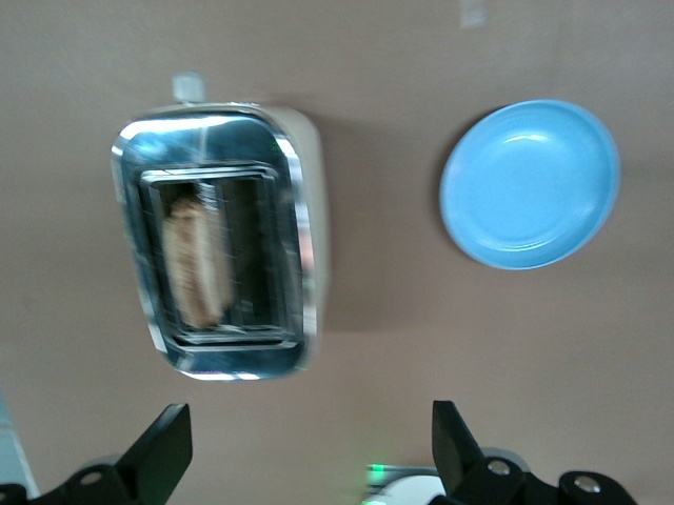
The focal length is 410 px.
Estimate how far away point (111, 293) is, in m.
0.56
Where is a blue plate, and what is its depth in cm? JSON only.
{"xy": [530, 184], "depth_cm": 48.3}
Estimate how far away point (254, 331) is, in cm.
37.1
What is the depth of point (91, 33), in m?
0.45
